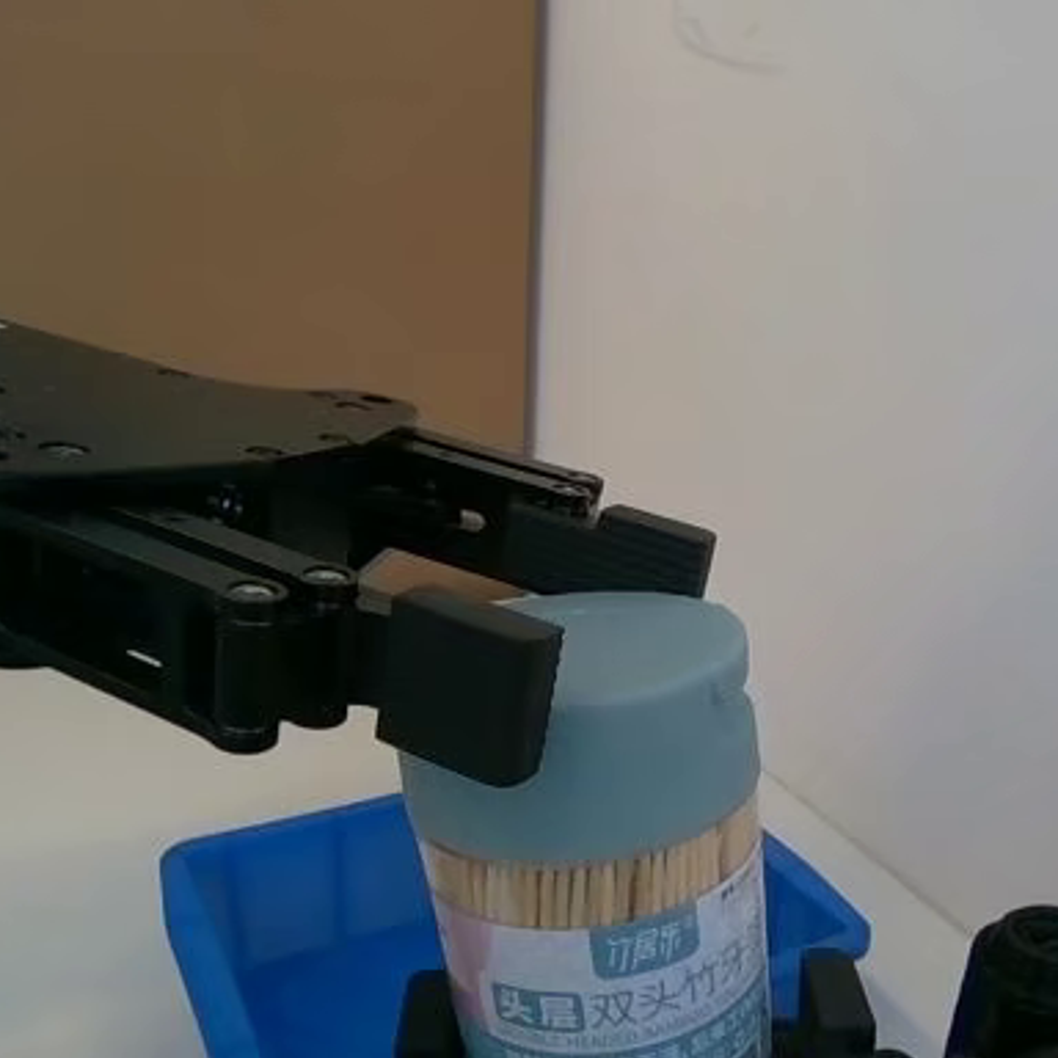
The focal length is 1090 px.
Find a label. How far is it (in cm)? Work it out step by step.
Position in the image: (615, 1040)
Opposite edges: (467, 1046), (766, 997)
Span in the image = √((766 - 467)² + (1046 - 997)²) = 303 px
Physical span ≈ 4.0 cm
Depth = focal length · physical span / span in the image = 1090 · 4.0 / 303 = 14.4 cm
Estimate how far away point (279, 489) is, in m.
0.151
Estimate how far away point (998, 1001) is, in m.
0.284
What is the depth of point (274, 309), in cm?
73.4
